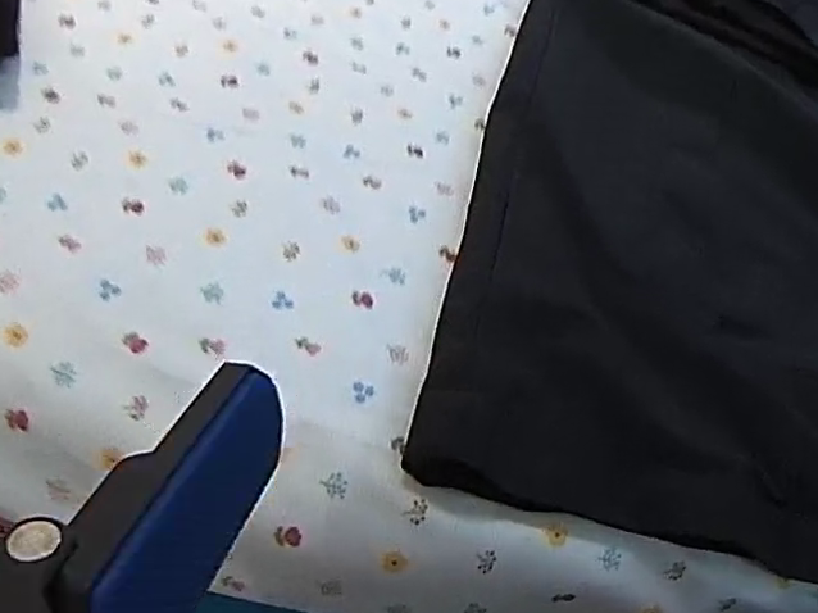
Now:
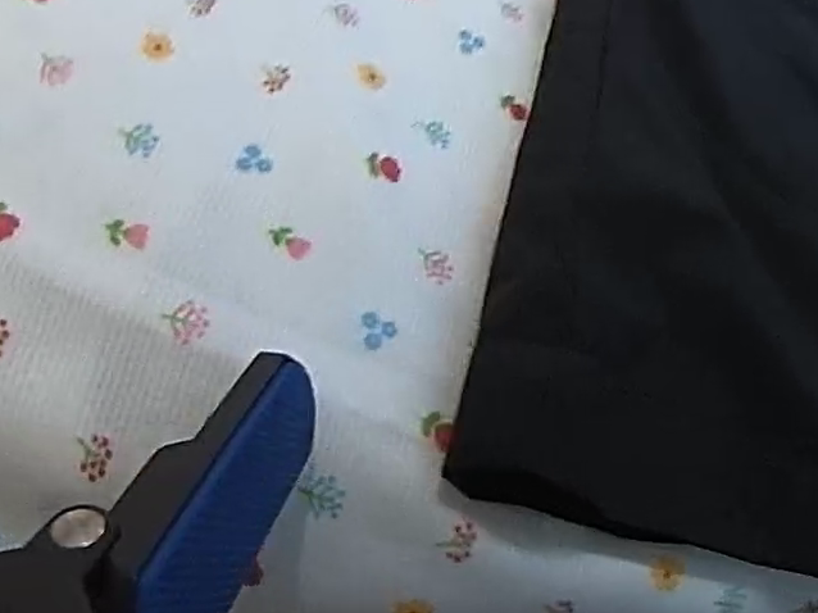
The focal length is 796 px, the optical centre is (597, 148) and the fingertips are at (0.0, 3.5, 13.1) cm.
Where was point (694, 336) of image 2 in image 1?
[563, 385]
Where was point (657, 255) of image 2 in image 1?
[536, 339]
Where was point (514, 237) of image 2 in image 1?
[444, 333]
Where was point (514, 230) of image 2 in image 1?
[445, 328]
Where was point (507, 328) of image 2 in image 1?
[437, 383]
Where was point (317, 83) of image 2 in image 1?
[317, 252]
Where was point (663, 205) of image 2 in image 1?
[543, 307]
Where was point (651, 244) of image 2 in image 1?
[533, 331]
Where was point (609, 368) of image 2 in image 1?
[503, 405]
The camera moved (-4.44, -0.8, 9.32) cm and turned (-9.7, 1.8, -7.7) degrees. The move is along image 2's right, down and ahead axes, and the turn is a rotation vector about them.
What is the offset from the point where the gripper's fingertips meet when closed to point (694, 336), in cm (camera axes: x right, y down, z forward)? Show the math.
Same point in image 1: (563, 385)
Lens distortion: small
Without the rotation = (563, 385) rotated by (9.7, -1.8, 7.7) degrees = (518, 237)
Shift in x = 518 - 694 = -176 px
Pixels from centre = 518 - 597 = -79 px
Depth = (focal length · move right - pixels from centre · move ahead) / shift = (796 · (-4.44) - (-79) · 9.32) / (-176) = (-3534.24 - (-736.28)) / (-176) = -2797.96 / (-176) = 15.9 cm
Right of the camera = (x - centre x) · depth / focal length = (694 - 597) · 15.9 / 796 = 1.9 cm
Down from the camera = (y - centre y) · depth / focal length = (336 - 148) · 15.9 / 796 = 3.8 cm
From the fingertips = (right, down, depth) - fingertips = (1.9, 3.8, 15.9) - (0.0, 3.5, 13.1) = (1.9, 0.3, 2.8) cm
Is that point where the fingertips would close? no
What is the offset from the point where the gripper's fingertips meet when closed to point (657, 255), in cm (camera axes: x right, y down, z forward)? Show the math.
Same point in image 1: (536, 339)
Lens distortion: small
Without the rotation = (536, 339) rotated by (9.7, -1.8, 7.7) degrees = (497, 190)
Shift in x = 497 - 657 = -160 px
Pixels from centre = 497 - 597 = -100 px
Depth = (focal length · move right - pixels from centre · move ahead) / shift = (796 · (-4.44) - (-100) · 9.32) / (-160) = (-3534.24 - (-932)) / (-160) = -2602.24 / (-160) = 16.3 cm
Right of the camera = (x - centre x) · depth / focal length = (657 - 597) · 16.3 / 796 = 1.2 cm
Down from the camera = (y - centre y) · depth / focal length = (255 - 148) · 16.3 / 796 = 2.2 cm
From the fingertips = (right, down, depth) - fingertips = (1.2, 2.2, 16.3) - (0.0, 3.5, 13.1) = (1.2, -1.3, 3.2) cm
Is that point where the fingertips would close? no
